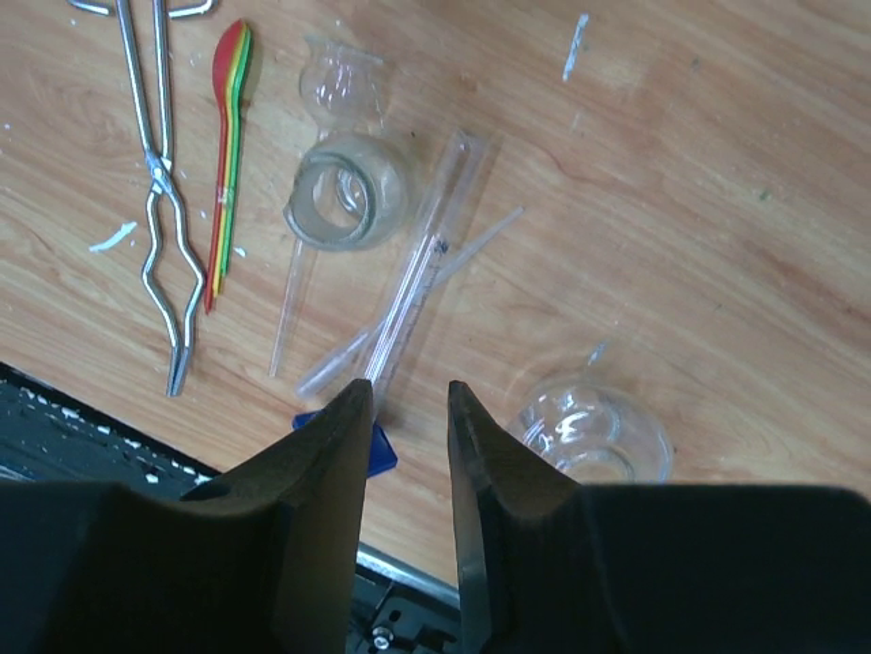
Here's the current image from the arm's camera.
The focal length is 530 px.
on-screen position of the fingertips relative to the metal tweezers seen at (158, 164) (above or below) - below
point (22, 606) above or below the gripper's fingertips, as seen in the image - below
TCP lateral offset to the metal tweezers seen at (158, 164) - left 13 cm
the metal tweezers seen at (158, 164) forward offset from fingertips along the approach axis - 15 cm
